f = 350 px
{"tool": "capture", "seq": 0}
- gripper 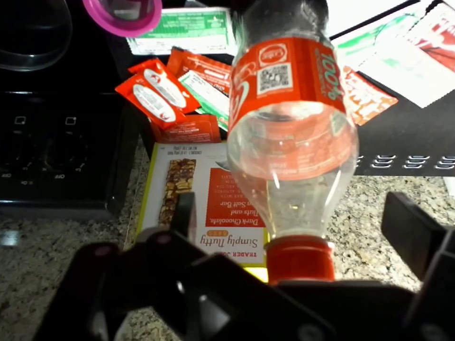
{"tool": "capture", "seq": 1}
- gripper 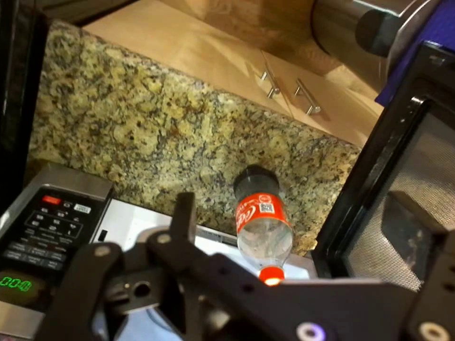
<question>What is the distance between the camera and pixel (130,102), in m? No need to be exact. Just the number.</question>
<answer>0.50</answer>
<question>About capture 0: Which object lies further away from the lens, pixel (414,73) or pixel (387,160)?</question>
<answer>pixel (387,160)</answer>
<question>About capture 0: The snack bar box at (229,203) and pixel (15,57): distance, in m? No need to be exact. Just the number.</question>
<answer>0.39</answer>
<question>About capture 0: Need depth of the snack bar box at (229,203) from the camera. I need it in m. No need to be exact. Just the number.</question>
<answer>0.37</answer>
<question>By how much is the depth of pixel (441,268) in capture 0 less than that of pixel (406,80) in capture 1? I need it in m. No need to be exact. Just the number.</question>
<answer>0.36</answer>
